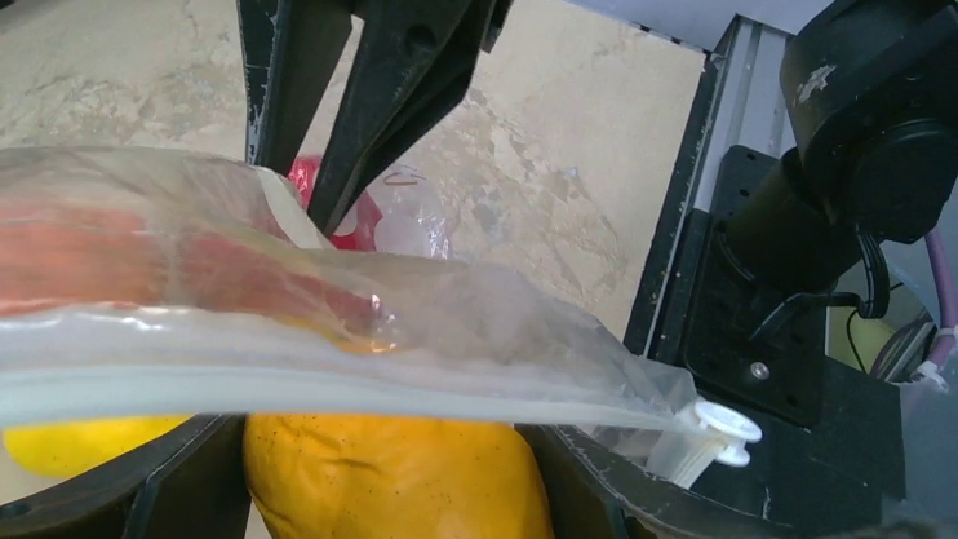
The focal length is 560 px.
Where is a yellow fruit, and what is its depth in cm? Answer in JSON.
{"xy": [400, 500], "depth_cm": 9.6}
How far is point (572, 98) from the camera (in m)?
0.406
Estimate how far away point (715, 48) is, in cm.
50.6
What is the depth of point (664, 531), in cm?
6.4
